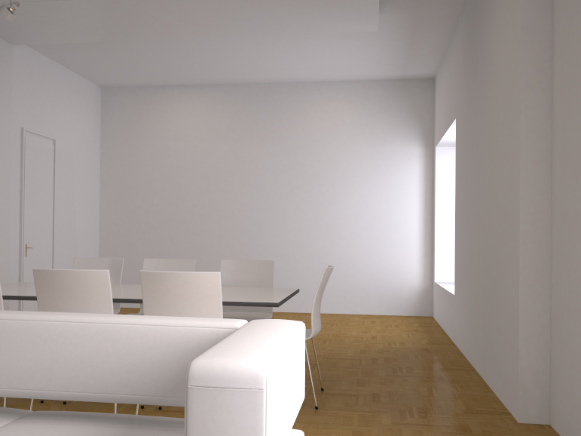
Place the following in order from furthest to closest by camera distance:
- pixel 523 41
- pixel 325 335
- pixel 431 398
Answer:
pixel 325 335 → pixel 431 398 → pixel 523 41

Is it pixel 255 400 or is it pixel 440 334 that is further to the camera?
pixel 440 334

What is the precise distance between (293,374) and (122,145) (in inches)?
364

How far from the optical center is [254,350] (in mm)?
1564

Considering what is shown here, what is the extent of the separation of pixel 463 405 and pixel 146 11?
15.2 ft

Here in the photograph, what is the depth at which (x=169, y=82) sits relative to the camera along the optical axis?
1027 centimetres

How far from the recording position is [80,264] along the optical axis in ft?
19.6

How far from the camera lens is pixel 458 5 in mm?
6909

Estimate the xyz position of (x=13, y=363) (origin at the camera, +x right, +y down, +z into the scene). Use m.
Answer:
(-0.89, 0.47, 2.11)

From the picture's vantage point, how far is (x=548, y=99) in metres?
4.20

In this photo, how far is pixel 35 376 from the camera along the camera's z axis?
2.09 meters

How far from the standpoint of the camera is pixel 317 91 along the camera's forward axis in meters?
10.2

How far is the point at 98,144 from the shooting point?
413 inches

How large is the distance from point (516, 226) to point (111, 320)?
2.96 m

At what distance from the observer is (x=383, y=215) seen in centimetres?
1001

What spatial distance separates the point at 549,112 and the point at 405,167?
19.0ft

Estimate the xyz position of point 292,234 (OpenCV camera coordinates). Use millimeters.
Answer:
(32, 259, 10161)

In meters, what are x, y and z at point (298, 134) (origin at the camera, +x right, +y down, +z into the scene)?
(0.12, -1.27, 10.20)

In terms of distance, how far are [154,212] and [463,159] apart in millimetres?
5322

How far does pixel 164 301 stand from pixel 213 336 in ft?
5.94

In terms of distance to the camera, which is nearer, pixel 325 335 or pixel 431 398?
pixel 431 398

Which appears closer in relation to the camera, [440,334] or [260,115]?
[440,334]

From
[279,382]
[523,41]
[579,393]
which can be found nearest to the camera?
[279,382]
